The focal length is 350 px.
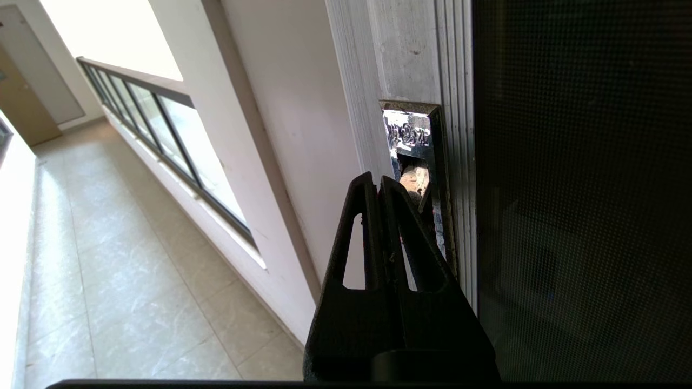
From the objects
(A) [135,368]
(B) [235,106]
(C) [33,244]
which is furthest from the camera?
(C) [33,244]

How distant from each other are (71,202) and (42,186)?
1.09 metres

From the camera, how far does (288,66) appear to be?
0.58 m

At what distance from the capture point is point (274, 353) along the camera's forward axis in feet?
5.46

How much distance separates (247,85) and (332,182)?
0.30 meters

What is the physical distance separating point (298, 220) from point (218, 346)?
1.23 m

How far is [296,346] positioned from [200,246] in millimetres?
1236

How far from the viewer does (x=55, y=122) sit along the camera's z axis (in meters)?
5.37

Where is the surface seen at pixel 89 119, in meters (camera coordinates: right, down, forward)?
(-4.176, -1.203, 5.638)

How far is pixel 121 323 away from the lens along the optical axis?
2063mm

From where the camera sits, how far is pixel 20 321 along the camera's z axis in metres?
2.21

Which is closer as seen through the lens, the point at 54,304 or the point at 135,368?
the point at 135,368

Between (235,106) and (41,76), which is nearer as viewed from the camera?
(235,106)

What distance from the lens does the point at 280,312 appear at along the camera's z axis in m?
1.62

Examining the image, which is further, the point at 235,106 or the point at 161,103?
the point at 161,103

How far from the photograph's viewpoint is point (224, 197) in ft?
5.68

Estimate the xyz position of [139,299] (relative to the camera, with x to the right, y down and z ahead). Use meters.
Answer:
(-1.316, 0.670, 2.200)

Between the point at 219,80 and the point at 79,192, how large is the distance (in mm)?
4122

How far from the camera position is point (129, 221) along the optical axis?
3073mm

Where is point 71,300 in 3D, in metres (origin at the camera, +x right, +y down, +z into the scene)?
(-1.865, 0.724, 2.343)

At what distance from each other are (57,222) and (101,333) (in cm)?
200.6

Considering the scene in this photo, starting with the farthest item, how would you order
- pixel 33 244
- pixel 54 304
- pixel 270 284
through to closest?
pixel 33 244, pixel 54 304, pixel 270 284

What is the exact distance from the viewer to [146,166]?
409.0 cm
